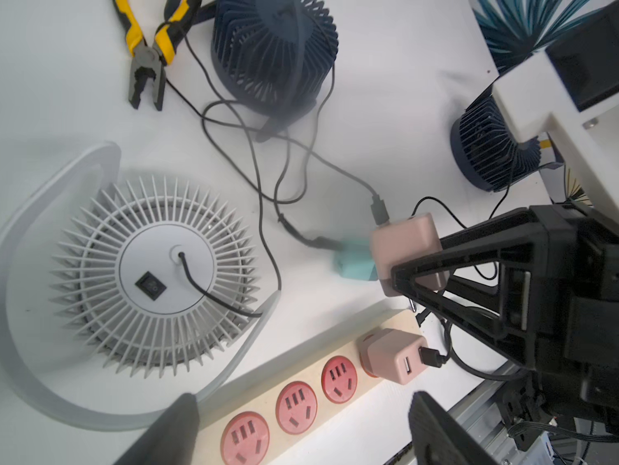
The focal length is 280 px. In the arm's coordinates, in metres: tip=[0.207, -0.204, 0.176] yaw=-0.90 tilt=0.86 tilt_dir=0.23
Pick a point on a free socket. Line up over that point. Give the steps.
Free socket: at (244, 440)
Going straight down, the gripper lands at: (235, 369)
Error right in the picture ≈ 0.018 m
Error up in the picture ≈ -0.050 m
Picture right, in the arm's axes = (cos(yaw), sin(yaw)) = (cos(-0.90), sin(-0.90)) = (0.622, -0.783)
Picture up, in the arm's axes = (-sin(yaw), cos(yaw)) = (0.783, 0.622)
Move = error right * picture right + error up * picture up = 0.018 * (0.622, -0.783) + (-0.050) * (0.783, 0.622) = (-0.028, -0.045) m
New position = tip + move = (0.207, -0.204) + (-0.028, -0.045) = (0.179, -0.249) m
Length of the move = sqrt((-0.028)^2 + (-0.045)^2) = 0.053 m
Already lined up (within 0.02 m)? 0.053 >= 0.02, so no
